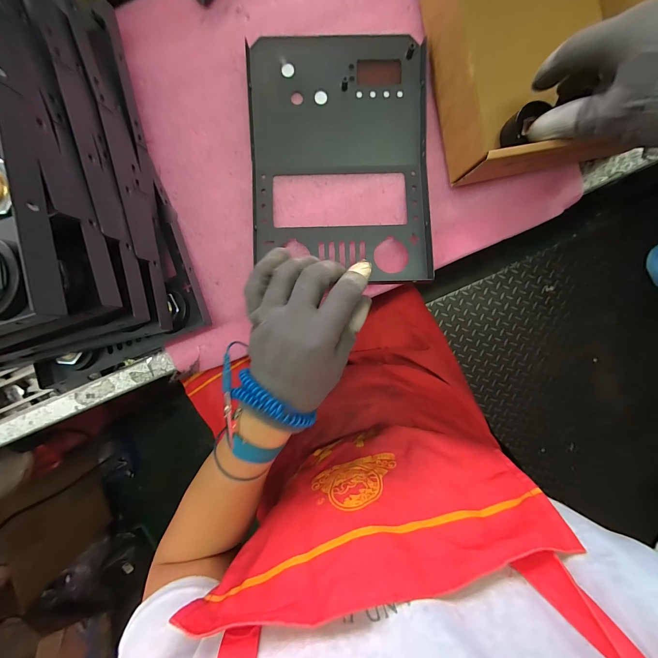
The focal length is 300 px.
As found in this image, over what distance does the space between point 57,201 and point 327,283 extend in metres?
0.155

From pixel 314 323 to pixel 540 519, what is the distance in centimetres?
19.5

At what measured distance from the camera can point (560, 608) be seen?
168 mm

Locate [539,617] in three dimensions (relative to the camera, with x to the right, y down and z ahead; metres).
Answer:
(0.114, 0.156, 0.164)

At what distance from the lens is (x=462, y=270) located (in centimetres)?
98.2

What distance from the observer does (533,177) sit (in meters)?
0.283

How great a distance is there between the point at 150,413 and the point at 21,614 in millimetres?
525

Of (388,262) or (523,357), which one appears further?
(523,357)

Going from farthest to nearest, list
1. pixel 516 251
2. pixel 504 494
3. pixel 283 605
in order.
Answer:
pixel 516 251
pixel 504 494
pixel 283 605

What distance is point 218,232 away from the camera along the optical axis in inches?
10.90

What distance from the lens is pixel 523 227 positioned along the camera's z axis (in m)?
0.277

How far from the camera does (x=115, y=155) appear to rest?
0.689 feet

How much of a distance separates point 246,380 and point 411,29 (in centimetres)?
33.0

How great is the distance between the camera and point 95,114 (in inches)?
7.86

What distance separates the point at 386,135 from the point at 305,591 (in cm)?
36.4

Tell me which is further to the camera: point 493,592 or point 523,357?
point 523,357

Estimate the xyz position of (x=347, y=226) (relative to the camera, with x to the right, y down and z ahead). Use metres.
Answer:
(0.017, -0.094, 0.279)

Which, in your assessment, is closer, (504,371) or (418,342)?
(418,342)

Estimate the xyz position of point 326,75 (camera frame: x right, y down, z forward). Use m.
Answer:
(-0.002, -0.221, 0.266)

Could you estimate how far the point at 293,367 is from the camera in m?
0.214

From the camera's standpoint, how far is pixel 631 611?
5.90 inches

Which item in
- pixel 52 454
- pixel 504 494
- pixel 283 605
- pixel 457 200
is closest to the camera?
pixel 283 605

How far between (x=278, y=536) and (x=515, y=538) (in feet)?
0.566
